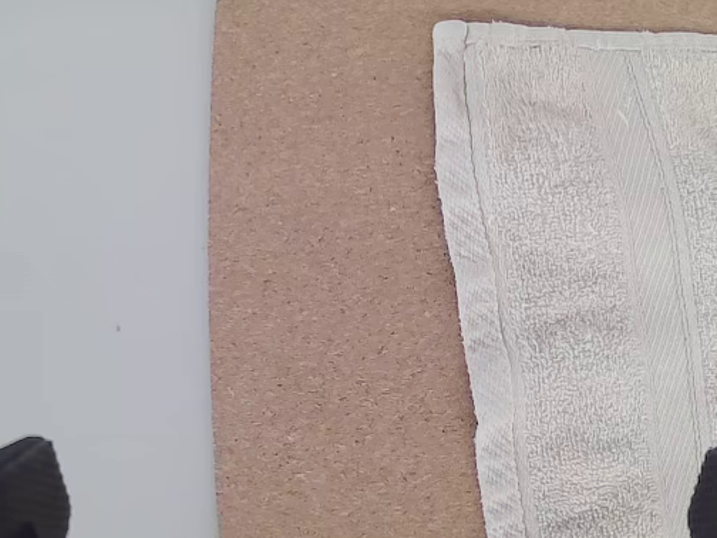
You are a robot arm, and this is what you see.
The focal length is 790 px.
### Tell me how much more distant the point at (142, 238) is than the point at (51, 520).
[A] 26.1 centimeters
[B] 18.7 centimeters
B

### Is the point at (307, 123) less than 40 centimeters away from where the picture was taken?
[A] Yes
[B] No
A

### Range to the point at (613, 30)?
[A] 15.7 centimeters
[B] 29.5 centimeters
B

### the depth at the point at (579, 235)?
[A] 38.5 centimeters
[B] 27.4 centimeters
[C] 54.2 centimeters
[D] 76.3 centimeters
B

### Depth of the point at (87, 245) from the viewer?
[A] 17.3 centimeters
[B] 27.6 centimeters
B

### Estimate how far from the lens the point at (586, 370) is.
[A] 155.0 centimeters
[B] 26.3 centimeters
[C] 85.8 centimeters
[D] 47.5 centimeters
B

